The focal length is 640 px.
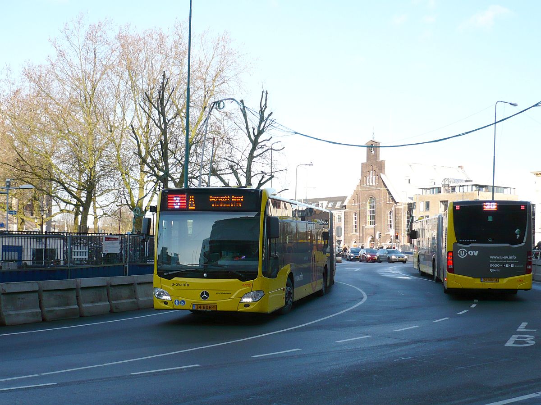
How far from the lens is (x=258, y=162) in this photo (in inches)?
1414

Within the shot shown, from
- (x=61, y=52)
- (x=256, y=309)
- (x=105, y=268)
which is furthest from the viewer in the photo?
(x=61, y=52)

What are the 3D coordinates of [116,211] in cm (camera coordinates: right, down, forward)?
(-1072, 66, 4472)

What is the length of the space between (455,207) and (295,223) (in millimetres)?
5645

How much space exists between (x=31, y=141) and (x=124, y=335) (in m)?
29.3

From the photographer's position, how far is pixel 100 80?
1503 inches

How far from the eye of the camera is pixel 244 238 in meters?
13.5

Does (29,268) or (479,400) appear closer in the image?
(479,400)

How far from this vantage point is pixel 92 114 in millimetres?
38562

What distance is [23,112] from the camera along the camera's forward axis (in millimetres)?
38156

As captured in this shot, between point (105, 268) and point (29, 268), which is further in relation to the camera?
point (105, 268)

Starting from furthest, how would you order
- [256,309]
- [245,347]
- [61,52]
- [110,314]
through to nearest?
[61,52] > [110,314] > [256,309] > [245,347]

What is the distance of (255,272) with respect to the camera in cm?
1329

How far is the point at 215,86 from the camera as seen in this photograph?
38.8m

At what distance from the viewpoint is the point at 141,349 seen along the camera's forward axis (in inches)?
406

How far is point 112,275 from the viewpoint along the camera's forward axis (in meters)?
21.3

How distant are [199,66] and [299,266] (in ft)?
79.1

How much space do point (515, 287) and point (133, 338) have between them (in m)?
12.1

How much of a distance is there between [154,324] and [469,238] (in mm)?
10195

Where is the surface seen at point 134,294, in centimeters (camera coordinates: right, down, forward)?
(-365, 246, 1719)

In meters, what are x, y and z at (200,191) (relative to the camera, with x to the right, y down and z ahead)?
(-1.51, -0.23, 13.91)

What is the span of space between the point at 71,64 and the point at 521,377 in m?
35.1
